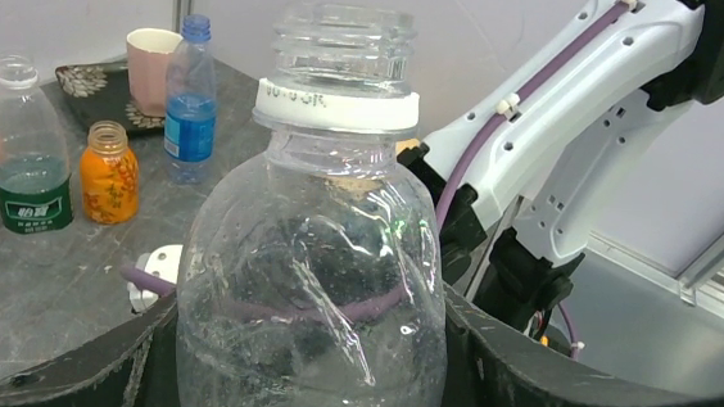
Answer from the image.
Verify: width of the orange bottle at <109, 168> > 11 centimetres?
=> no
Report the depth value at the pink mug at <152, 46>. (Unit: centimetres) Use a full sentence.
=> Seen from the camera, the pink mug at <152, 46> lies at a depth of 73.3 centimetres.
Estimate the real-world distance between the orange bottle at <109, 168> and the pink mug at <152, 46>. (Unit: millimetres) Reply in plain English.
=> Straight-line distance, the orange bottle at <109, 168> to the pink mug at <152, 46>: 269 millimetres.
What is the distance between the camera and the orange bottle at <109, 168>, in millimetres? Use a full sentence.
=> Looking through the camera, the orange bottle at <109, 168> is about 552 millimetres away.
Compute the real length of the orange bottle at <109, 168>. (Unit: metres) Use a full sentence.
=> Measured end to end, the orange bottle at <109, 168> is approximately 0.121 metres.
